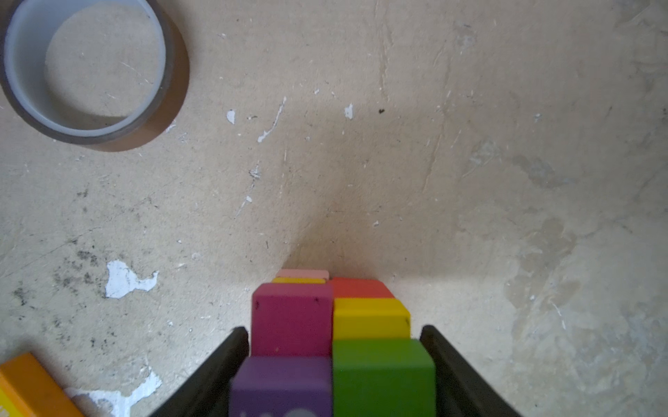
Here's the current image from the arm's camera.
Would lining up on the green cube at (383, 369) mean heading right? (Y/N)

Y

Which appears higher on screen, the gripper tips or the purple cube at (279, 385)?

the gripper tips

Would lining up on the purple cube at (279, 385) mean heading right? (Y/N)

N

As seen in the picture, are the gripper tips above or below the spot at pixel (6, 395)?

above

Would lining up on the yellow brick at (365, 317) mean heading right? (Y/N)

Y

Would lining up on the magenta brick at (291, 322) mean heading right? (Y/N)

N

